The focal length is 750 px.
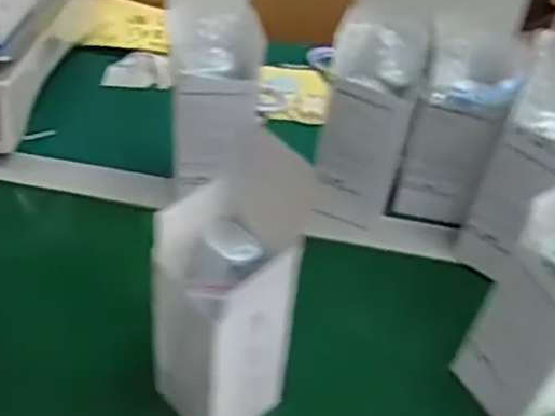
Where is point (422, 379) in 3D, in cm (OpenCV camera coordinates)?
(14.2, 16.8, 74.4)

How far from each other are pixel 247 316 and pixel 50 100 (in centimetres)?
50.4

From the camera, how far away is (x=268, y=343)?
20.87 inches

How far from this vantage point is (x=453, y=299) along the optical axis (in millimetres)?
733

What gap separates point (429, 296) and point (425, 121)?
0.590 feet

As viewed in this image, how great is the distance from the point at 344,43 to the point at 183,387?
32.3 cm

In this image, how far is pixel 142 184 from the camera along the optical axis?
0.775m

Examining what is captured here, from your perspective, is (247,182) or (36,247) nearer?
(247,182)

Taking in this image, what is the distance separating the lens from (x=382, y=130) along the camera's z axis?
26.41 inches

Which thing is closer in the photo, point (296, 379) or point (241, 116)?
point (241, 116)

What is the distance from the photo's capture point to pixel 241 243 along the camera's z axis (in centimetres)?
51.7

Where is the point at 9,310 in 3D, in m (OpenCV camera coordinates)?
(-0.290, 0.111, 0.796)

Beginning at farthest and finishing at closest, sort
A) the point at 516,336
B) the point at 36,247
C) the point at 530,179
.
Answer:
the point at 36,247 → the point at 530,179 → the point at 516,336

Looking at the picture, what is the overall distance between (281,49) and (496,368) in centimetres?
51.8

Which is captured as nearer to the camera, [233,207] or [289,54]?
[233,207]

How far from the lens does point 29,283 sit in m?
0.808

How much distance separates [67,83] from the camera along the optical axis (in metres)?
0.896

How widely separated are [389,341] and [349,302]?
5.6 centimetres

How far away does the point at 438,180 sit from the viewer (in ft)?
2.327

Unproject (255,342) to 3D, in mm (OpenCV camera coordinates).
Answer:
(-15, 93, 520)

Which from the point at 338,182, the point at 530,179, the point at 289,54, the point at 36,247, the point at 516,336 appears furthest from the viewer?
the point at 289,54

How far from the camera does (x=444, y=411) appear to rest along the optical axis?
728 millimetres

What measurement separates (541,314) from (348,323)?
0.272 metres
